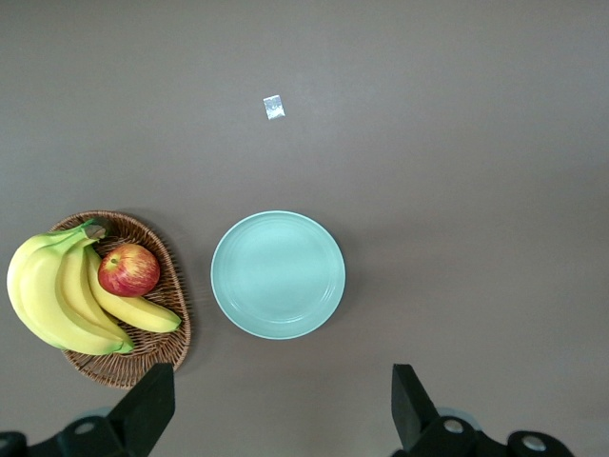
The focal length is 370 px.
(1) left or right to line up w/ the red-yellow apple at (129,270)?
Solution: left
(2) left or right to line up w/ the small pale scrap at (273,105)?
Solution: left
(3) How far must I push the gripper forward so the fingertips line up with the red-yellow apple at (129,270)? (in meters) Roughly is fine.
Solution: 0.32
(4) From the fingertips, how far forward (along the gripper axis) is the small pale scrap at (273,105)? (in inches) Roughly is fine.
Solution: 15
